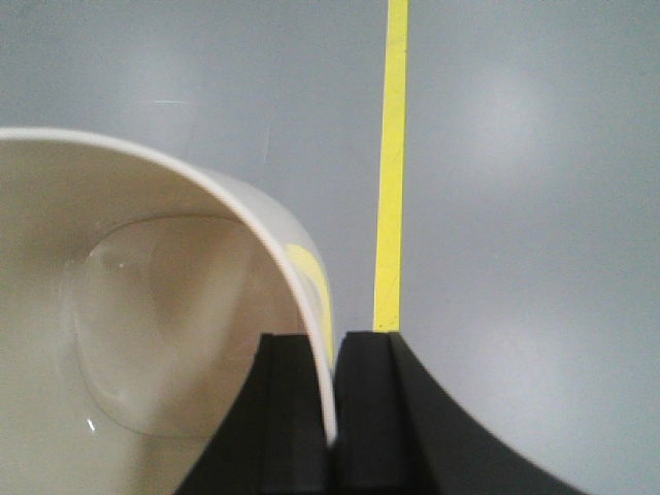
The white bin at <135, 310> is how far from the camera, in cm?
Around 19.2 cm.
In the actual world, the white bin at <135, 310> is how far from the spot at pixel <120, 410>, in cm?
Estimated: 3.7 cm.
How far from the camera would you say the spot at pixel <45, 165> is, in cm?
The spot at pixel <45, 165> sits about 12.8 cm away.
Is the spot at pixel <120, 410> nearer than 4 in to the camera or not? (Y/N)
N
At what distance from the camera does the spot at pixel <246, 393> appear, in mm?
I'd estimate 92 mm.
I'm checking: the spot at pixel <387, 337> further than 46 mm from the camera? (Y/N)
Y
